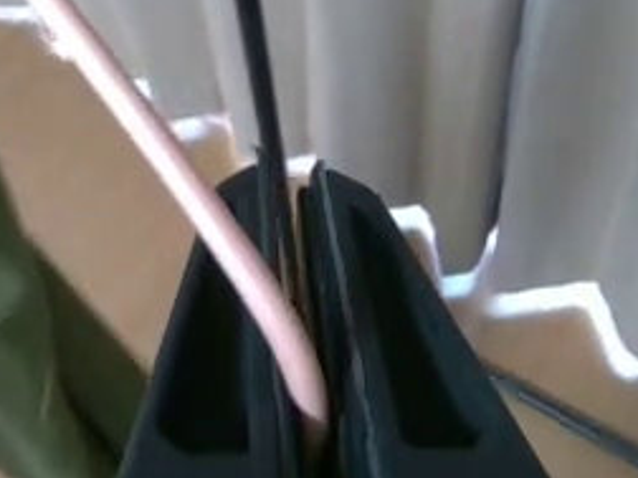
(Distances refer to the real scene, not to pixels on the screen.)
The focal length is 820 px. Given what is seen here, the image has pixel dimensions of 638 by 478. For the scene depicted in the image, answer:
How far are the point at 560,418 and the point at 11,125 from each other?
1.10 metres

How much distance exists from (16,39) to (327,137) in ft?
2.83

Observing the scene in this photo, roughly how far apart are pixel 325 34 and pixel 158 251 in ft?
1.68

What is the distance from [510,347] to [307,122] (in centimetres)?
43.0

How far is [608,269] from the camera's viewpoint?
1.10 m

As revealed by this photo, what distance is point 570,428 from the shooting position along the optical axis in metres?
1.11

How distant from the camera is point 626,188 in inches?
37.86

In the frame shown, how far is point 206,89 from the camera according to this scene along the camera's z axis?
54.31 inches

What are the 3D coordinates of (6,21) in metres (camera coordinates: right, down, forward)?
(-0.667, -0.464, 1.684)

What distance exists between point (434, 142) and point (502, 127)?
0.14 metres

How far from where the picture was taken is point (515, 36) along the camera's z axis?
827mm

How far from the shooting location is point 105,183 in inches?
56.38

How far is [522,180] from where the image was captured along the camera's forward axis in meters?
1.00

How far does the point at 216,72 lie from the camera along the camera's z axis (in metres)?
1.24

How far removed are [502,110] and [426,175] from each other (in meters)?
0.25

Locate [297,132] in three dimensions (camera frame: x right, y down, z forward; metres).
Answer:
(-0.037, -0.164, 1.274)

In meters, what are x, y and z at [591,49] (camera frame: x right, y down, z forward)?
(0.257, -0.182, 0.817)

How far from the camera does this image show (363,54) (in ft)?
3.35
